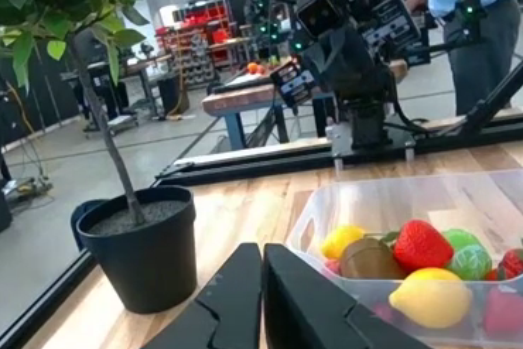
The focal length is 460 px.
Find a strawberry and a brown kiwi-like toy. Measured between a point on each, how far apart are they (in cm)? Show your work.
Strawberry: at (423, 249), depth: about 35.1 cm
Brown kiwi-like toy: at (366, 260), depth: about 36.2 cm
Difference in the image plane: about 4.2 cm
Depth difference = 36.2 - 35.1 = 1.1 cm
Straight-line distance = sqrt(difference in the image plane^2 + depth difference^2) = sqrt(4.2^2 + 1.1^2) = 4.3 cm
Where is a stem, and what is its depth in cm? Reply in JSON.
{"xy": [96, 106], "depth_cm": 42.4}
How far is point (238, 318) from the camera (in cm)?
6.8
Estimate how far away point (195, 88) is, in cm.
499.4
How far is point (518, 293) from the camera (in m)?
0.28
